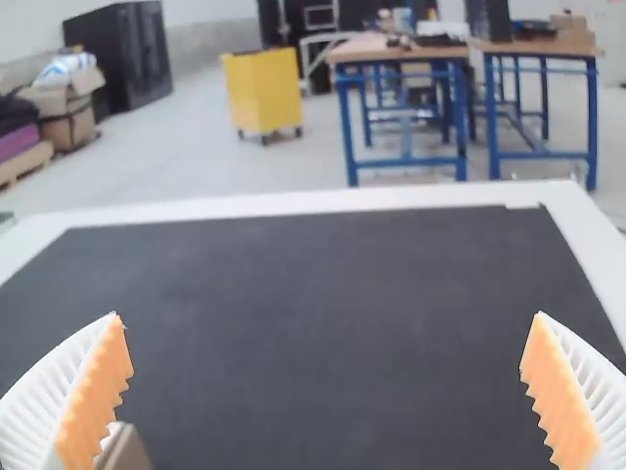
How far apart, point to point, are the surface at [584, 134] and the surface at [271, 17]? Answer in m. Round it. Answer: approx 4.43 m
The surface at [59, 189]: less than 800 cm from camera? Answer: Yes
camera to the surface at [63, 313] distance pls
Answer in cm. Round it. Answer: 74 cm from the camera.
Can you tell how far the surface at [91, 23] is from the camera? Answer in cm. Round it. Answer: It's 578 cm away.
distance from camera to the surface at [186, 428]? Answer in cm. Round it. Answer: 49 cm or so.
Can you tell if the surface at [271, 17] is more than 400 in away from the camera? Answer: No
